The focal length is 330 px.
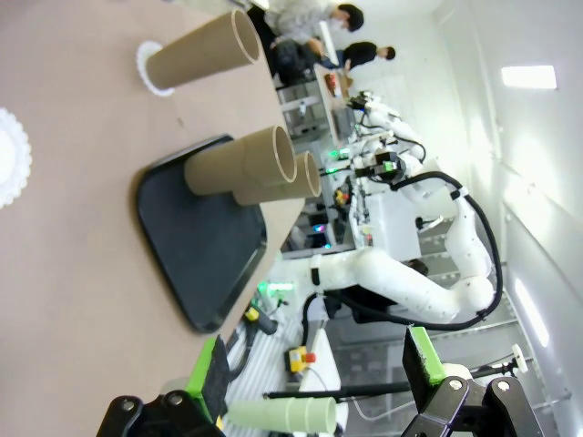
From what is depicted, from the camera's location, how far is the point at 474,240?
0.933 metres

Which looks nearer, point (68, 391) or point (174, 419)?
point (174, 419)

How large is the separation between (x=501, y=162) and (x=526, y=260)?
1.207m

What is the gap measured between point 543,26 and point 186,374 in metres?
3.207

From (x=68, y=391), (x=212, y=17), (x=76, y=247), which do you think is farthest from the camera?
(x=212, y=17)

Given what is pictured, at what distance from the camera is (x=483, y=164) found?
12.910 feet

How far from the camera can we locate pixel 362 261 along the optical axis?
0.944m

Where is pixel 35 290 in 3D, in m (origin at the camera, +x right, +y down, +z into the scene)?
(-0.236, 0.062, 0.237)

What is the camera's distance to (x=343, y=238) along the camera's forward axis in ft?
9.955

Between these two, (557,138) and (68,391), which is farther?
(557,138)

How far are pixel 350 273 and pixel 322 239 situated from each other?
2.250 meters

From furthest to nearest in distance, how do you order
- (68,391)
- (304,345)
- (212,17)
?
(304,345) → (212,17) → (68,391)

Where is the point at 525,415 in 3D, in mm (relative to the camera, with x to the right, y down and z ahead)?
(68, 55, 67)

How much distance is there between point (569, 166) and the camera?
6.594 feet

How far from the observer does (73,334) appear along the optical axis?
10.55 inches

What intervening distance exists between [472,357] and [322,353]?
105.07 inches

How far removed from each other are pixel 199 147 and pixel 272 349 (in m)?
0.730

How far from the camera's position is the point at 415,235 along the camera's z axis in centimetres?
234.3

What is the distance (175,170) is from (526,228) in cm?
366.7

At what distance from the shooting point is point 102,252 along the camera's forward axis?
326mm

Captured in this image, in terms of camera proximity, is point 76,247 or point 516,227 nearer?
point 76,247

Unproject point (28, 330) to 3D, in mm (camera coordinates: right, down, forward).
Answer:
(-236, 95, 220)

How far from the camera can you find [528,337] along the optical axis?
2.778 metres
